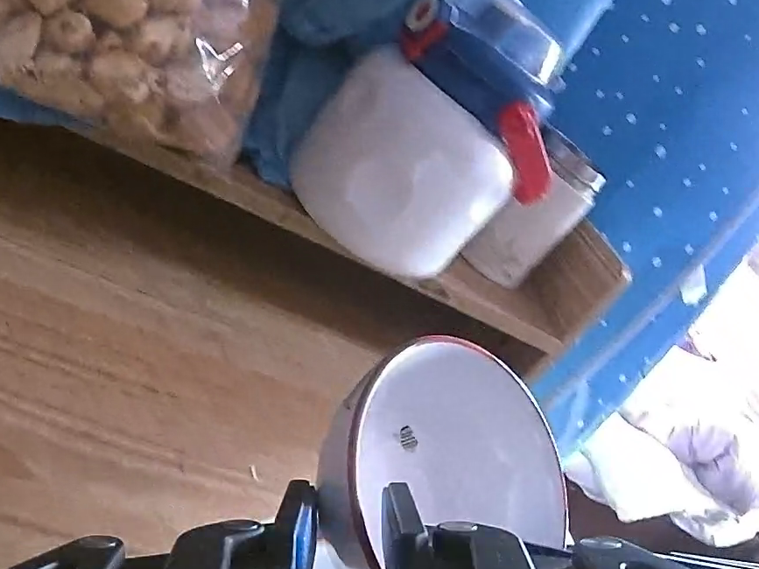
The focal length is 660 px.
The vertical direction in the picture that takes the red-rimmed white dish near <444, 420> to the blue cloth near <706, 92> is up.
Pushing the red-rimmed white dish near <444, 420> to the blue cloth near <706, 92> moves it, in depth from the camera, farther
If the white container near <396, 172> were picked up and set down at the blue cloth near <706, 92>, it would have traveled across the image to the right.
